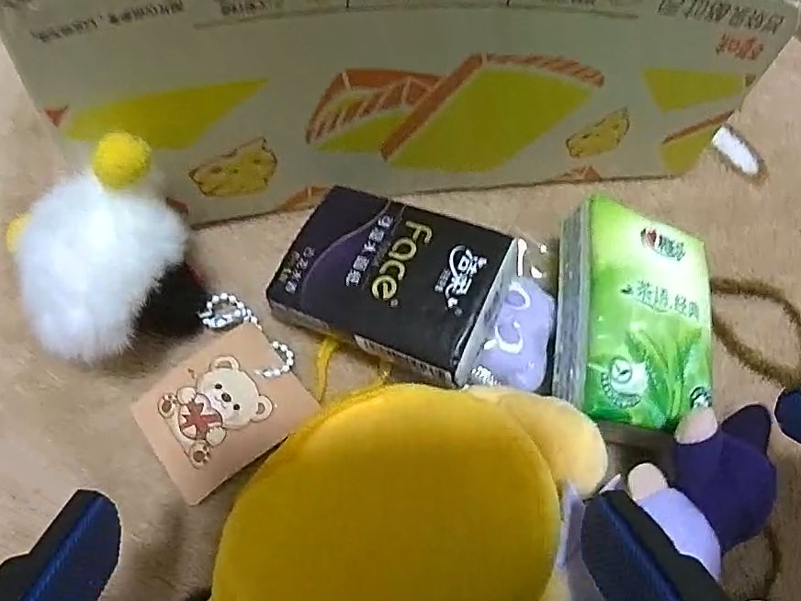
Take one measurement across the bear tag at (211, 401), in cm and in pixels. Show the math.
Actual size: about 5.2 cm
Opposite edges: (153, 451), (279, 343)
Apparent size = sqrt((279 - 153)^2 + (451 - 343)^2) = 166 px
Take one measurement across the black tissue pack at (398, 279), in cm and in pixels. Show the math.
Actual size: about 4.6 cm
Opposite edges: (368, 354), (428, 209)
Apparent size = sqrt((428 - 368)^2 + (354 - 209)^2) = 157 px
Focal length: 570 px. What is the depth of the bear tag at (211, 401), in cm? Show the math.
Distance = focal length * actual size / apparent size = 570 * 5.2 / 166 = 17.9 cm
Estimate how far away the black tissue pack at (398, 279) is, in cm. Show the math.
Distance = focal length * actual size / apparent size = 570 * 4.6 / 157 = 16.7 cm
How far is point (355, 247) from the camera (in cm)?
16.3
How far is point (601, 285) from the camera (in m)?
0.154
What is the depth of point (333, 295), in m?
0.159
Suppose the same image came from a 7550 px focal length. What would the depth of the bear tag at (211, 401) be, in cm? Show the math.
Distance = focal length * actual size / apparent size = 7550 * 5.2 / 166 = 236.5 cm
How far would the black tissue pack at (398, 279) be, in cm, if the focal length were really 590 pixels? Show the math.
Distance = focal length * actual size / apparent size = 590 * 4.6 / 157 = 17.3 cm
